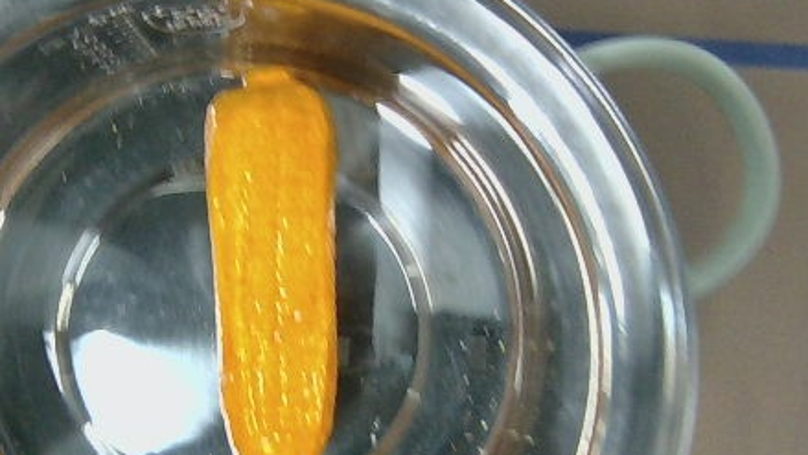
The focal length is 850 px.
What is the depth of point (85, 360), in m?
0.305
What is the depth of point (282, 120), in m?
0.259
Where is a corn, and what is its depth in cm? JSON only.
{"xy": [267, 128], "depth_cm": 25.8}
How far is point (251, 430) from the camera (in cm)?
26.6
